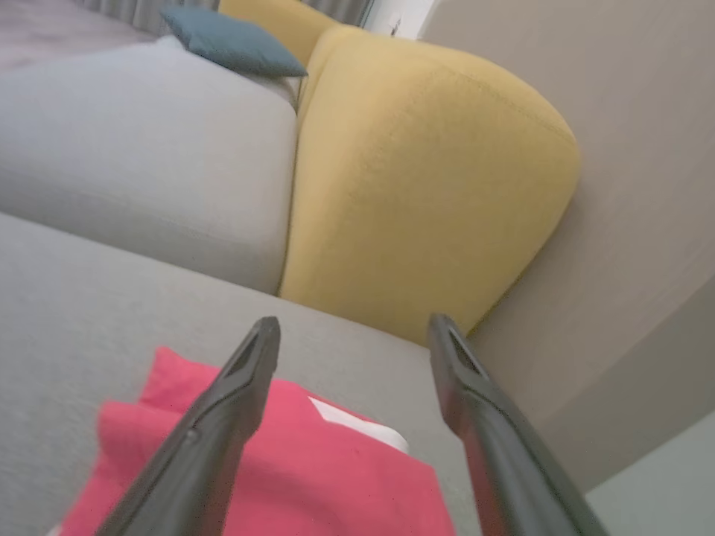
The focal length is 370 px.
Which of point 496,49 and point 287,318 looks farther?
point 496,49

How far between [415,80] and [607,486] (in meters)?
0.637

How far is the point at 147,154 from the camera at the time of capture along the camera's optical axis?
0.561 meters

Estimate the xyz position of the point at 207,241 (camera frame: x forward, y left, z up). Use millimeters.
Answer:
(522, 214, 38)

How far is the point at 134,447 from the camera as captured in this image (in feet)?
0.496

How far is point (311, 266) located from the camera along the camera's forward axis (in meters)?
0.528

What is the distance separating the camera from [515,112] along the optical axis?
1.434 ft

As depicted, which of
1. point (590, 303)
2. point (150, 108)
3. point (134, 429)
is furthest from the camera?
point (150, 108)

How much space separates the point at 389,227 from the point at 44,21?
2.878 meters

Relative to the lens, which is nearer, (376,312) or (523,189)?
(523,189)

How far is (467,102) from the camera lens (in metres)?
0.421

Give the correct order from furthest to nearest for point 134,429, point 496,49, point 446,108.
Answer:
point 496,49, point 446,108, point 134,429

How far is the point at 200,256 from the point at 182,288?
0.177 meters

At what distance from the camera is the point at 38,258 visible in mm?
302

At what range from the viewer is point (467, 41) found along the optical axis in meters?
1.100

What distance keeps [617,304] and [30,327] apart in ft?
1.852

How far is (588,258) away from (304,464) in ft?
1.537

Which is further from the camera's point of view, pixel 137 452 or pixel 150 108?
pixel 150 108

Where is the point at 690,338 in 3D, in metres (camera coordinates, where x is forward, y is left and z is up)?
(0.384, -0.355, -0.075)

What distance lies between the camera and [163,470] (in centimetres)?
5.9

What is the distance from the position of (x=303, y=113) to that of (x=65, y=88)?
888 millimetres

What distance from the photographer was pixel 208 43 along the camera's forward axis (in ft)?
4.405

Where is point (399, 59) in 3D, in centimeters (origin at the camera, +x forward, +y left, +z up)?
(49.8, -5.4, 27.0)
